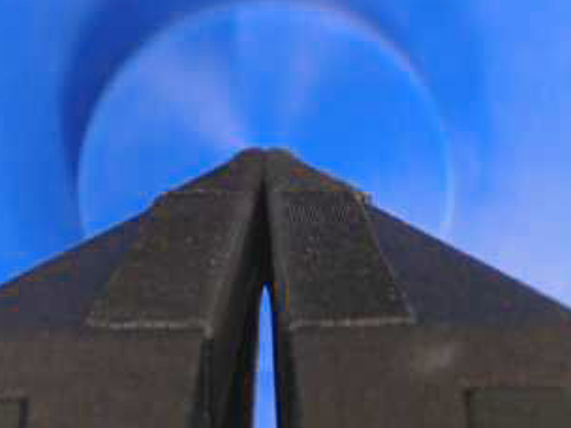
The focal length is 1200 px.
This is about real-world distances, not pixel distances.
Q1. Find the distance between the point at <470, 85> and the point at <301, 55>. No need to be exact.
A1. 3 cm or so.

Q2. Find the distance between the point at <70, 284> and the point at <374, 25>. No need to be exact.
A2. 10 cm or so.

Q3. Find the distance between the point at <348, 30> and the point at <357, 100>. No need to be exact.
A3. 1 cm or so.

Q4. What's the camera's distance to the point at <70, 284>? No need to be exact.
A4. Roughly 11 cm from the viewpoint.

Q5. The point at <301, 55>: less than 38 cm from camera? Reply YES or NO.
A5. YES

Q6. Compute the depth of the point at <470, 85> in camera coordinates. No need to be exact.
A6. About 20 cm.

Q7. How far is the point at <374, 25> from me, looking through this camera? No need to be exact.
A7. The point at <374, 25> sits about 19 cm away.

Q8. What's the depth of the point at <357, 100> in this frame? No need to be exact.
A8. Somewhere near 19 cm.

